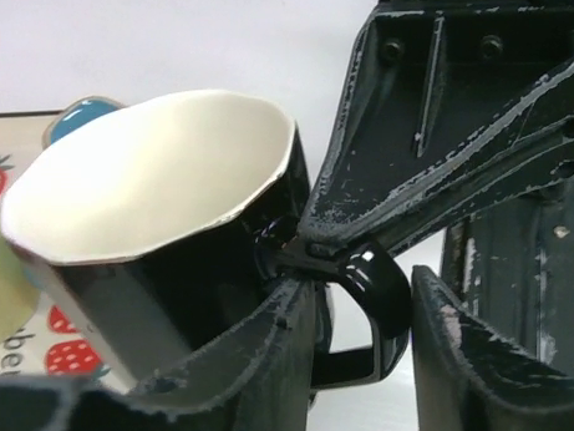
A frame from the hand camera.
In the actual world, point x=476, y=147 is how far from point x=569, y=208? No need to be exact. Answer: 14in
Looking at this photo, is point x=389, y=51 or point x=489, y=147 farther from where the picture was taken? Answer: point x=389, y=51
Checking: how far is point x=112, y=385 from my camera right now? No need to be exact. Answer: 14in
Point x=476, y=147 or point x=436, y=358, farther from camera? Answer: point x=476, y=147
